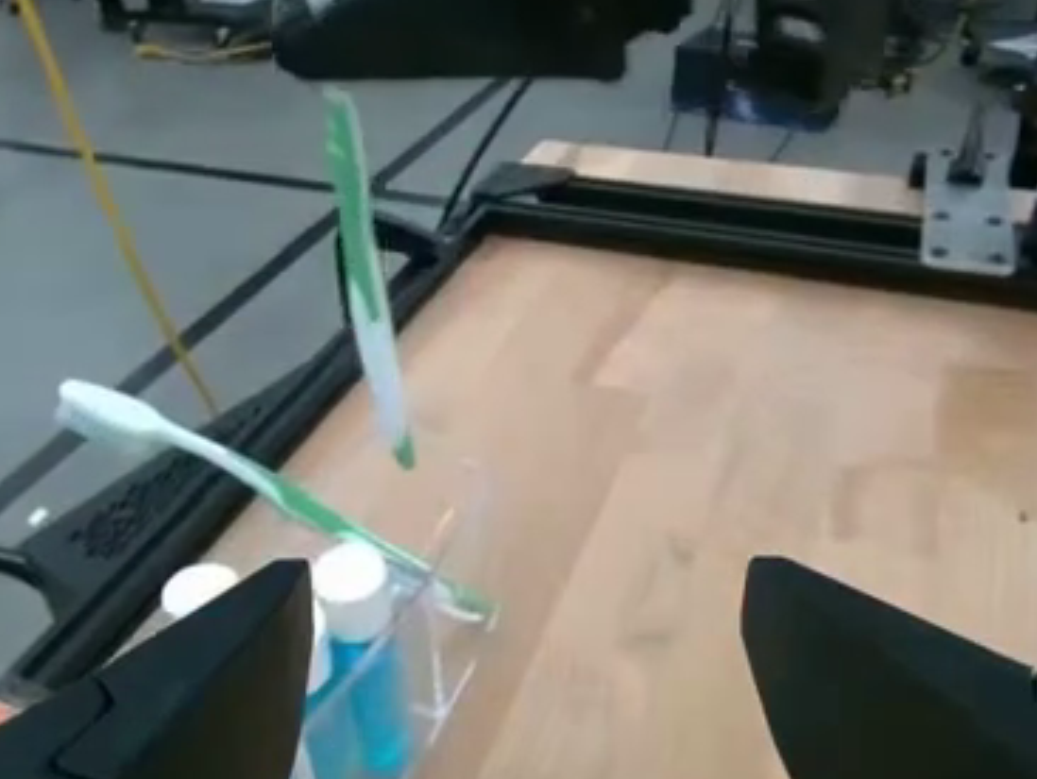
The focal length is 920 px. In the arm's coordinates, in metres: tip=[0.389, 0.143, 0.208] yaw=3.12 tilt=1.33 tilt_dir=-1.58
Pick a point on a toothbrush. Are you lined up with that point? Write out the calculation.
Toothbrush: pixel (100, 414)
Spot straight below the gripper: below the picture
Error right in the picture ≈ -0.115 m
Error up in the picture ≈ 0.151 m
Picture right, in the arm's axes = (cos(yaw), sin(yaw)) = (cos(3.12), sin(3.12)) = (-1.000, 0.022)
Picture up, in the arm's axes = (-sin(yaw), cos(yaw)) = (-0.022, -1.000)
Move = error right · picture right + error up · picture up = -0.115 · (-1.000, 0.022) + 0.151 · (-0.022, -1.000) = (0.112, -0.154) m
Target = tip + move = (0.389, 0.143) + (0.112, -0.154) = (0.501, -0.011) m
Distance to move = √(0.112² + (-0.154)²) = 0.190 m
Lined up (within 0.02 m)? 0.190 ≥ 0.02, so no
